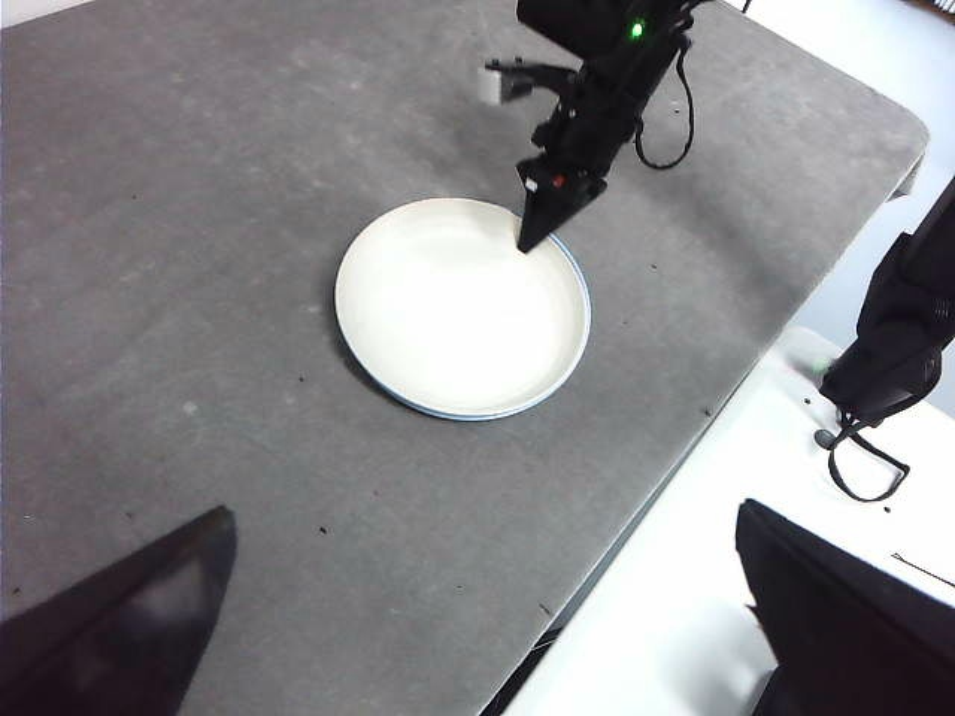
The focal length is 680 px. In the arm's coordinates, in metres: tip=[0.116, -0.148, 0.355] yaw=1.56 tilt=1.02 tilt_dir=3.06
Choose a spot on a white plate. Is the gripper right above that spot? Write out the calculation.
White plate: pixel (469, 327)
Going straight down, the gripper lands: below the picture
Error right in the picture ≈ 0.021 m
Error up in the picture ≈ 0.315 m
Picture right, in the arm's axes = (cos(yaw), sin(yaw)) = (cos(1.56), sin(1.56)) = (0.011, 1.000)
Picture up, in the arm's axes = (-sin(yaw), cos(yaw)) = (-1.000, 0.011)
Move = error right * picture right + error up * picture up = 0.021 * (0.011, 1.000) + 0.315 * (-1.000, 0.011) = (-0.315, 0.024) m
New position = tip + move = (0.116, -0.148) + (-0.315, 0.024) = (-0.199, -0.124) m
Length of the move = sqrt((-0.315)^2 + 0.024^2) = 0.316 m
Lined up (within 0.02 m)? 0.316 >= 0.02, so no
